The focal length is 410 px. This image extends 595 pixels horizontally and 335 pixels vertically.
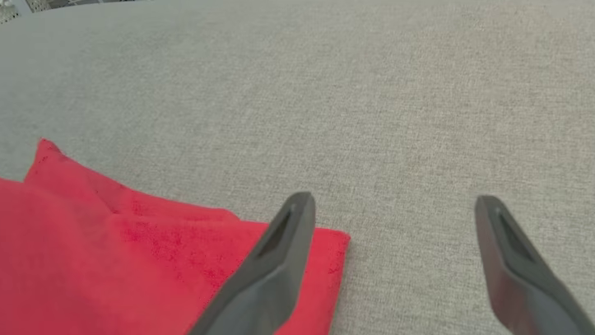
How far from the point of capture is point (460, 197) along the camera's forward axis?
0.689 feet

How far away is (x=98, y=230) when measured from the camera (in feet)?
0.73

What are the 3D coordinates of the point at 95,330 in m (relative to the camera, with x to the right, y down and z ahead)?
(-0.084, 0.069, 0.188)

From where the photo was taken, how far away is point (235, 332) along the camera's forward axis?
0.226ft

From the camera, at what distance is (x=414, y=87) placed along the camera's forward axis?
0.901 ft

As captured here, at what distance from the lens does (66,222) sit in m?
0.23

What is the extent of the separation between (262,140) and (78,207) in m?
0.11

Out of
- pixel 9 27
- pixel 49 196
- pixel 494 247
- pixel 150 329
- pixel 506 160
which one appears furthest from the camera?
pixel 9 27

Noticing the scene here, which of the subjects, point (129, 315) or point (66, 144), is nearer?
point (129, 315)

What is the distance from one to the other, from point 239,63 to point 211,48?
0.151 feet

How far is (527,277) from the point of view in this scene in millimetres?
73

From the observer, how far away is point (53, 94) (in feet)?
1.34

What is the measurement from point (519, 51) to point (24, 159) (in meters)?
0.39

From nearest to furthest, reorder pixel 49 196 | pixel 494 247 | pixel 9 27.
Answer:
pixel 494 247, pixel 49 196, pixel 9 27

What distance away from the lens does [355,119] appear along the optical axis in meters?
0.27

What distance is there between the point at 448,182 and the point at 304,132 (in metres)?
0.10

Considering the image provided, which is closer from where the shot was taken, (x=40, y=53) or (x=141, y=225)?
(x=141, y=225)

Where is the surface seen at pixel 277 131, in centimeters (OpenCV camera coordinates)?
(-1.2, -2.5, 28.4)

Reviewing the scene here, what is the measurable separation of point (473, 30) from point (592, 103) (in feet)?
0.39

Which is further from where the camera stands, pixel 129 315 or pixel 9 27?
pixel 9 27

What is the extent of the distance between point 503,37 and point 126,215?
0.932 ft

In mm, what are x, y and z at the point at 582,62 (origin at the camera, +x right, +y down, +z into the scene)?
(198, -75, 248)

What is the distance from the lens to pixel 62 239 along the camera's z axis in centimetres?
22.0
